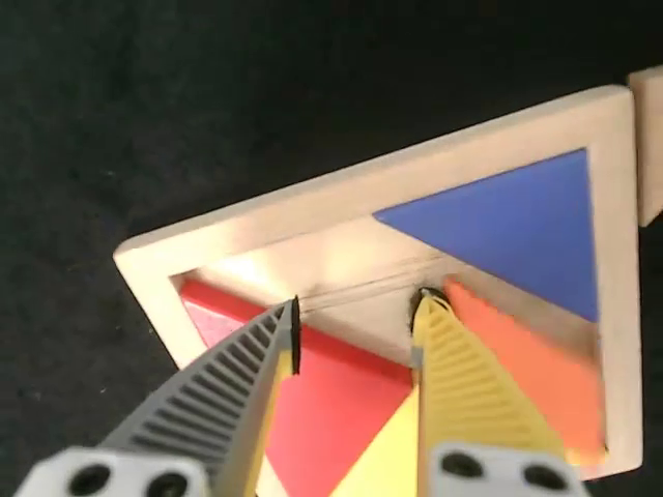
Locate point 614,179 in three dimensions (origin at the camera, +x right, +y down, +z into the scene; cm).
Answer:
(6.2, -1.3, 10.0)

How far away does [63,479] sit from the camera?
0.068 m

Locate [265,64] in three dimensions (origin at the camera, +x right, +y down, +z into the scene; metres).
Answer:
(-0.011, -0.037, 0.100)

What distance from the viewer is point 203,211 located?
11.4 centimetres

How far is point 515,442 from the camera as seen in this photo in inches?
3.21

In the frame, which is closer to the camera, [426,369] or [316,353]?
[426,369]

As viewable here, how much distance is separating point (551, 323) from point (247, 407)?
0.082 metres

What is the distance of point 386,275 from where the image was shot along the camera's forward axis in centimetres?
11.9

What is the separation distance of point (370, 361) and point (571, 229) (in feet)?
0.197

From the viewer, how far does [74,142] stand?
107mm

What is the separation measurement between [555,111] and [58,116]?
106mm

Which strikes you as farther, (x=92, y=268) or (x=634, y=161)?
(x=92, y=268)

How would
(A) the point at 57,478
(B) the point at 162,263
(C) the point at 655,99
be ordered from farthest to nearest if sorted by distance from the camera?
(B) the point at 162,263, (C) the point at 655,99, (A) the point at 57,478

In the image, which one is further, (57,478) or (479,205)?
(479,205)

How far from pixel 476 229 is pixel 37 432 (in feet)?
0.472

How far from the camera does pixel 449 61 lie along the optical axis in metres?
0.098

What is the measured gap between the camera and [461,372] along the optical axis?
3.91 inches

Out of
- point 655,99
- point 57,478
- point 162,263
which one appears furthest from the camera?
point 162,263

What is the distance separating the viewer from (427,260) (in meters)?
0.116

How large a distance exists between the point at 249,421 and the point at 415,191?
0.058 meters

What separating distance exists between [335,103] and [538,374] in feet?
0.290

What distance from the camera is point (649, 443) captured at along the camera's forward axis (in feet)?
0.479

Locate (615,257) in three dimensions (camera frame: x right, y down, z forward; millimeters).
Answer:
(67, 3, 108)
